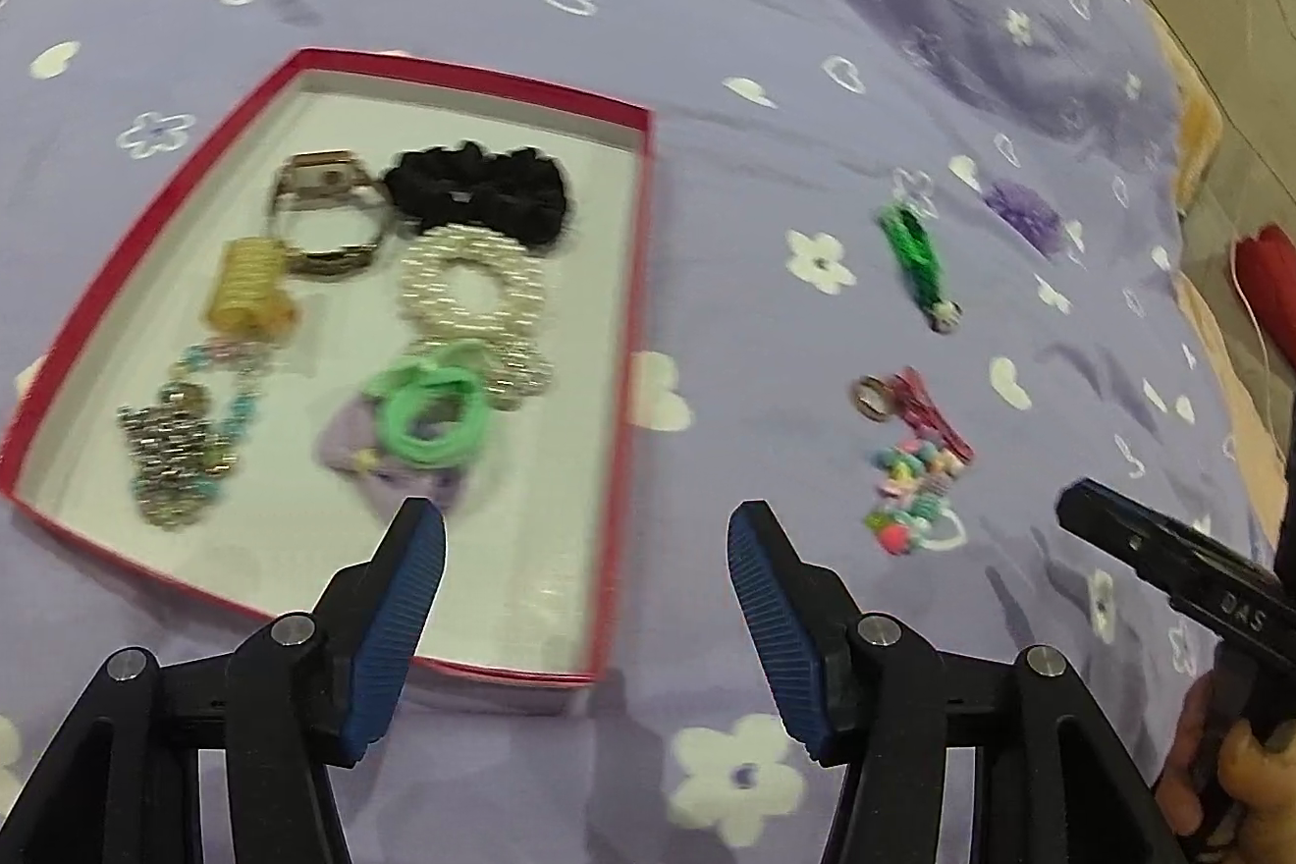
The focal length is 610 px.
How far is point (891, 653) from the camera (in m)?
0.07
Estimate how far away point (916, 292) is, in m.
0.32
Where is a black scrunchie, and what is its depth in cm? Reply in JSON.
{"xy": [513, 193], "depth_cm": 27.4}
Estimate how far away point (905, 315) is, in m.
0.31
